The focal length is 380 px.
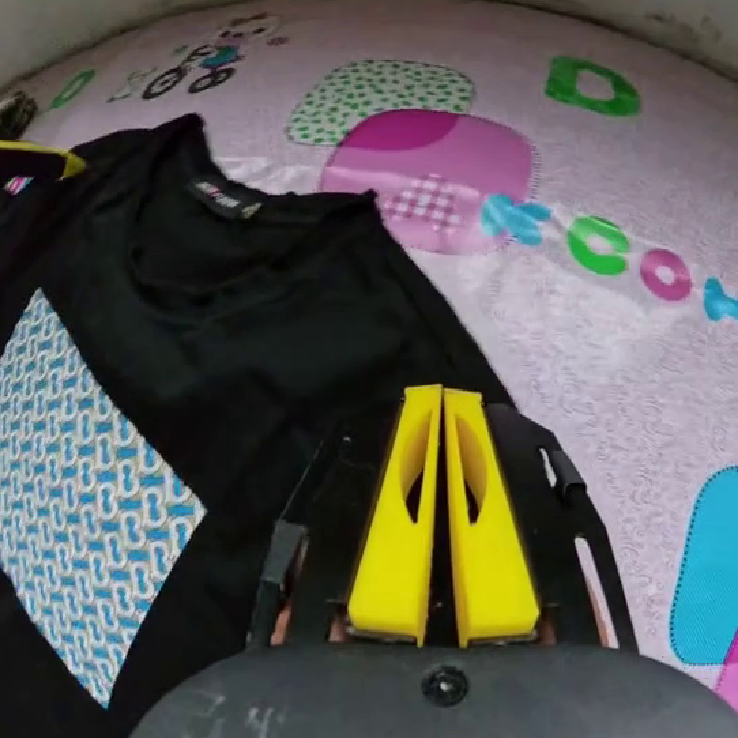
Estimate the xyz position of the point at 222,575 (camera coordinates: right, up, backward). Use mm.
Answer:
(-86, -112, -190)

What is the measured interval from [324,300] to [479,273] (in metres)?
0.09

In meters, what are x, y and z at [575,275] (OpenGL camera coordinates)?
(0.122, 0.058, -0.203)

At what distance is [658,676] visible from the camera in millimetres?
33

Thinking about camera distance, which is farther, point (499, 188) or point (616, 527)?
point (499, 188)

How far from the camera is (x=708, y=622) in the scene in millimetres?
133

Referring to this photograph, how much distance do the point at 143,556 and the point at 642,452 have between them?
30.1cm

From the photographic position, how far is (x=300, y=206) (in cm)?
24.4

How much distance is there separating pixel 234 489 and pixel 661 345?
0.26m

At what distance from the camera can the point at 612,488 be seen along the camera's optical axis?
0.17 meters

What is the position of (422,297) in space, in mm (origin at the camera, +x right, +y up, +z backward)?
(30, 41, -213)

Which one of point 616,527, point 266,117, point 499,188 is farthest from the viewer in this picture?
point 266,117

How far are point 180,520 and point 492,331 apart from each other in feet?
0.69

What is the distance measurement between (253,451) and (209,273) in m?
0.12

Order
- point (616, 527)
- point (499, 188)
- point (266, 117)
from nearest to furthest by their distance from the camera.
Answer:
point (616, 527) → point (499, 188) → point (266, 117)

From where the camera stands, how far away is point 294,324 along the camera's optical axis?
8.72 inches

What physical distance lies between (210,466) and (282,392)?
6.0 cm

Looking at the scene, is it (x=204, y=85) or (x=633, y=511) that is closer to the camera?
(x=633, y=511)

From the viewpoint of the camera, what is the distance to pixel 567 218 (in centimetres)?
21.4

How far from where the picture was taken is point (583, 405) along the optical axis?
0.600ft

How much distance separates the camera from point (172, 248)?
9.91 inches

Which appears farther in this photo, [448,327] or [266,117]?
[266,117]

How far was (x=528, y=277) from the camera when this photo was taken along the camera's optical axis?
0.679 ft
